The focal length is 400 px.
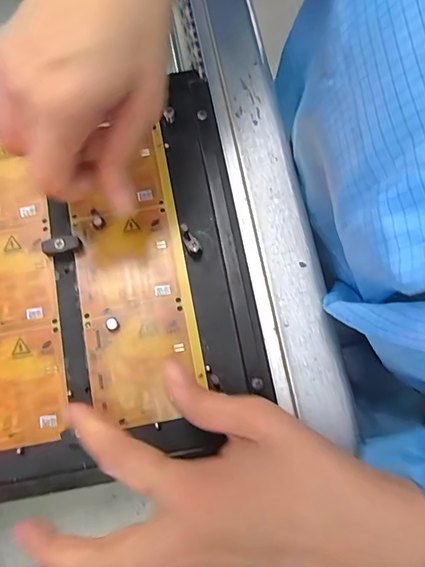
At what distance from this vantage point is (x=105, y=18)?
0.574ft

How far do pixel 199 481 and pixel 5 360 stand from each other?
152mm

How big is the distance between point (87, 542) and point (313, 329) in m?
0.172

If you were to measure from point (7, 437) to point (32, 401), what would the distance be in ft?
0.083

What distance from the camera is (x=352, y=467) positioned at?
184mm

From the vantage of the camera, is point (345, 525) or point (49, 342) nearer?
point (345, 525)

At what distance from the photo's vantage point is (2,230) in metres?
0.270

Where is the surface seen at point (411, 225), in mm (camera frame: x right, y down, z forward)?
(82, -24, 172)

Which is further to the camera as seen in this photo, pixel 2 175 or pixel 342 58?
pixel 2 175

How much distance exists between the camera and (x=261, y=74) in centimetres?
30.7

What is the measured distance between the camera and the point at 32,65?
173 millimetres

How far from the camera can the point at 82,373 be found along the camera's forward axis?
25.2cm

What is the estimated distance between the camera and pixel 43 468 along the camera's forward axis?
23.4 cm

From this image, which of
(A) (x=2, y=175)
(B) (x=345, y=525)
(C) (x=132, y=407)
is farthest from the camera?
(A) (x=2, y=175)

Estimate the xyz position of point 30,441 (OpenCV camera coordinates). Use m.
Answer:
(-0.113, 0.098, 0.238)

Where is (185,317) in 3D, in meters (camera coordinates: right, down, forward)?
(-0.019, 0.023, 0.265)

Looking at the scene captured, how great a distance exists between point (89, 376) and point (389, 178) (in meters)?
0.200

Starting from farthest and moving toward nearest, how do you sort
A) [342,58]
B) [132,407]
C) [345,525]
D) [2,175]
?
1. [2,175]
2. [132,407]
3. [342,58]
4. [345,525]

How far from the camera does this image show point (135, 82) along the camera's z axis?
18.8 centimetres

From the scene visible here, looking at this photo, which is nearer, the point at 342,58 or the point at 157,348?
the point at 342,58

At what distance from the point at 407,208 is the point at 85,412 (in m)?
0.179

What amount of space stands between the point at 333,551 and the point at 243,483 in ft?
0.157

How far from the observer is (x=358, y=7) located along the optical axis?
182mm
